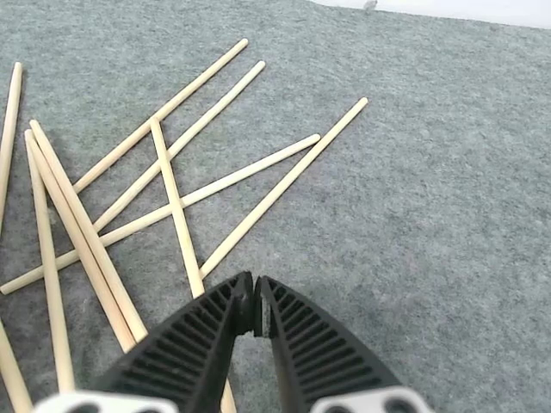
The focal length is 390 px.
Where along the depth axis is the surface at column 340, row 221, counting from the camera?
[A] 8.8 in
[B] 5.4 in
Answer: A
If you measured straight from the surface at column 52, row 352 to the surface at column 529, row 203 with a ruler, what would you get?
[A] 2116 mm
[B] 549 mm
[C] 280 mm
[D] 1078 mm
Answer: C
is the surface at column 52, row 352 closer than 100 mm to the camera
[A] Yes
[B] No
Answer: B
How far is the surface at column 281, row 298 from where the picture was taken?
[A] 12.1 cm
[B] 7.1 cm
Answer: A
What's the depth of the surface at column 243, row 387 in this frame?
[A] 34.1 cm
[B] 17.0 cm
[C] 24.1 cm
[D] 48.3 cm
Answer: B
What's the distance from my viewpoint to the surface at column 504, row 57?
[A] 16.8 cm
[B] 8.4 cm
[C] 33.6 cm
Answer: C
